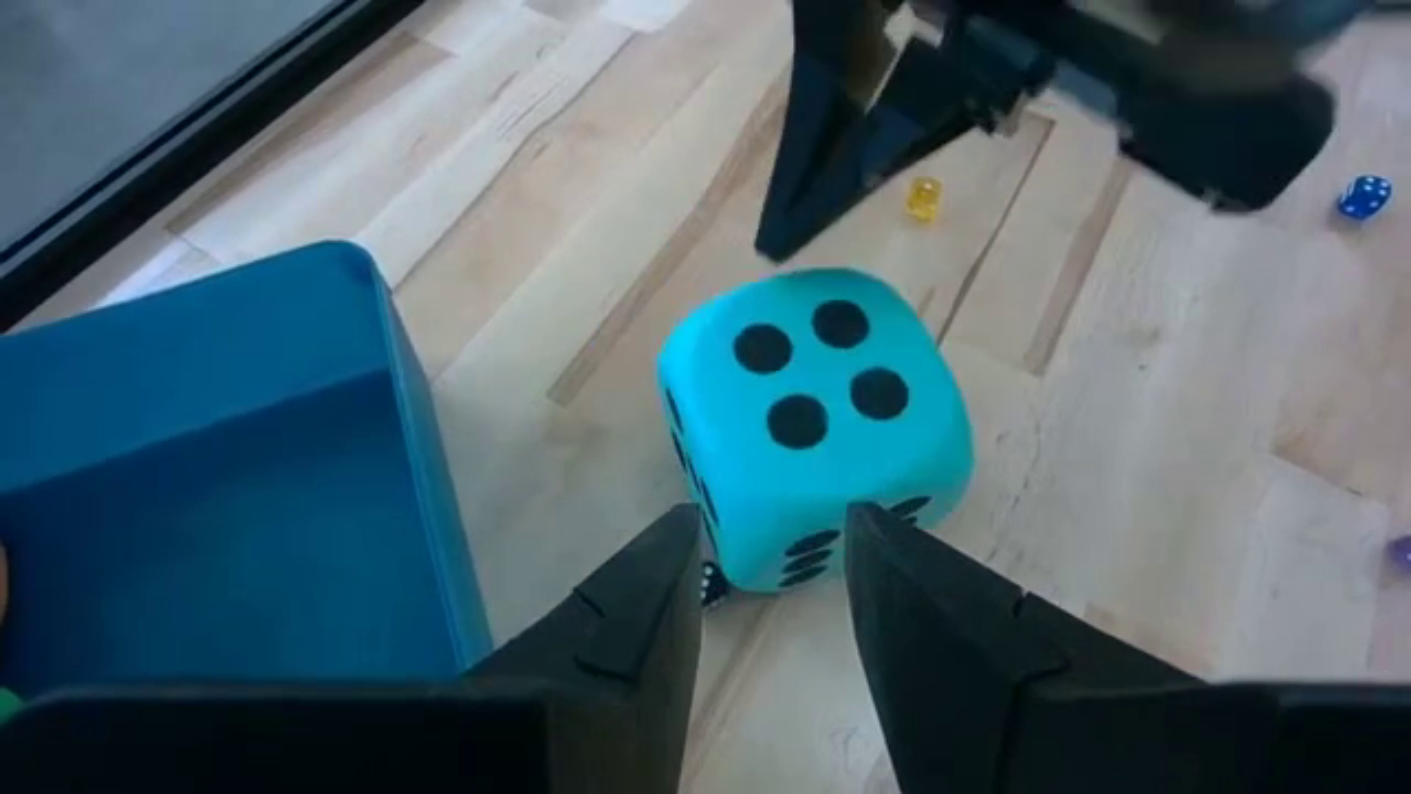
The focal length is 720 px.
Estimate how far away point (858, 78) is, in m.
0.196
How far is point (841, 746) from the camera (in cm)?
23.1
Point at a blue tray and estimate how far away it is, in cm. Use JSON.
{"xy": [232, 537], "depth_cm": 26.8}
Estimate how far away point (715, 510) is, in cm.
19.8
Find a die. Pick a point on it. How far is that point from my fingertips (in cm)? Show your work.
Where the fingertips would meet: pixel (778, 527), depth ≈ 11.0 cm
Die: pixel (810, 393), depth ≈ 20.3 cm
Forward = object depth − fingertip depth = 20.3 − 11.0 = 9.3 cm
Right of the fingertips ≈ 1.8 cm
Down from the fingertips ≈ -2.2 cm
Total distance = √(forward² + right² + down²) = √(9.3² + 1.8² + (-2.2)²) = 9.7 cm
